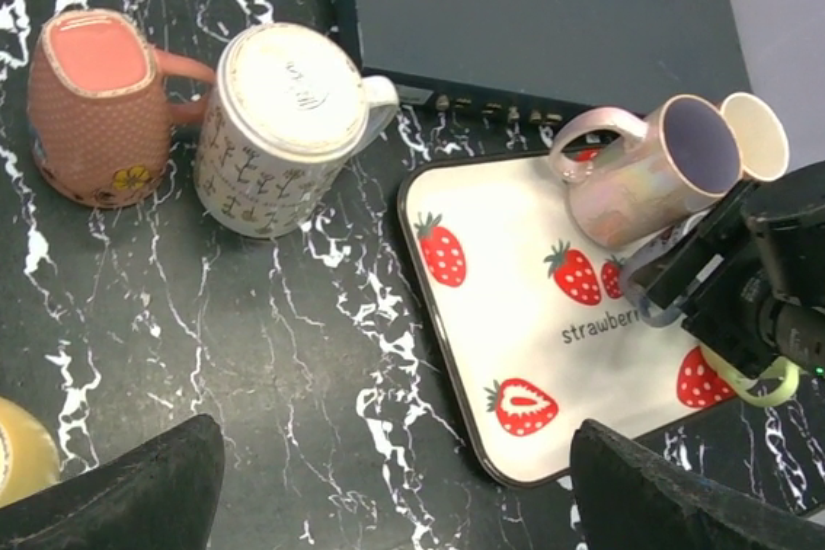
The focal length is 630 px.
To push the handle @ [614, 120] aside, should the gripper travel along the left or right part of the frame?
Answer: Right.
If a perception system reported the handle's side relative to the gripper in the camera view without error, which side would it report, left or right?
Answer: Right.
